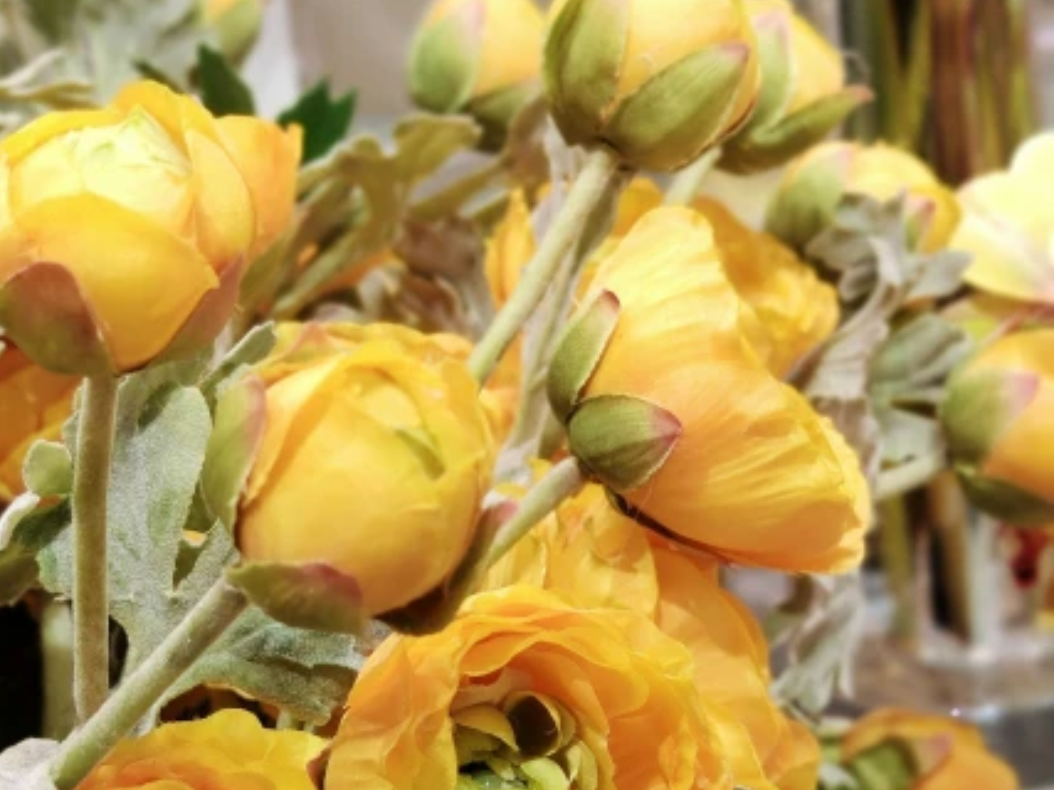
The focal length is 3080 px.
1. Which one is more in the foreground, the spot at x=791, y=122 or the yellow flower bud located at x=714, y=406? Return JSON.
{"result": "yellow flower bud located at x=714, y=406"}
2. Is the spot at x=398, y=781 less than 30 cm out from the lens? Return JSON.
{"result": false}
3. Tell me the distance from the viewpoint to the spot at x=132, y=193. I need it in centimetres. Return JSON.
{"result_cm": 43.5}
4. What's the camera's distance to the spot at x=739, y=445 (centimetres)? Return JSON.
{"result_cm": 47.0}
